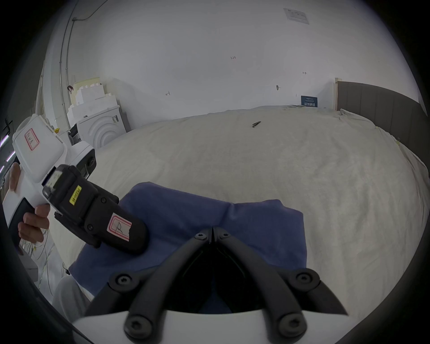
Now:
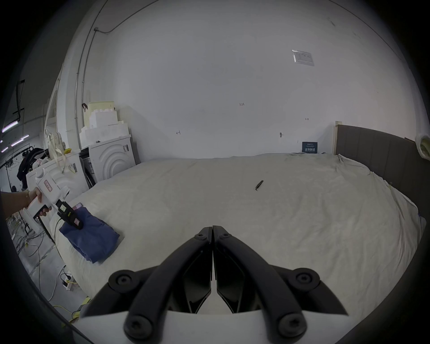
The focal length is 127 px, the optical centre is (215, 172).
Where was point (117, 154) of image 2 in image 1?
[107, 126]
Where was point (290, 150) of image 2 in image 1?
[289, 102]
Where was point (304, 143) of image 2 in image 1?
[302, 97]
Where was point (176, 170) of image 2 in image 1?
[165, 126]
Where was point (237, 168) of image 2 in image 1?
[231, 116]
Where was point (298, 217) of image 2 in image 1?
[307, 147]
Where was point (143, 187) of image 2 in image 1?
[130, 144]
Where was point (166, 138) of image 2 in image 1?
[155, 101]
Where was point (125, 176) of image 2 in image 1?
[114, 142]
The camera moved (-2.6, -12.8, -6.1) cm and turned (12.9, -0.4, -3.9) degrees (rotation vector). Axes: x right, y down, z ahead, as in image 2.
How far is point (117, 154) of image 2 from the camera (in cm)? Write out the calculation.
Same point in image 1: (107, 126)
Lens distortion: too large to triangulate
Depth ≈ 105.7 cm
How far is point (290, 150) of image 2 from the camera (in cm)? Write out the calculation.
Same point in image 1: (289, 102)
Lens distortion: too large to triangulate
Depth ≈ 103.9 cm
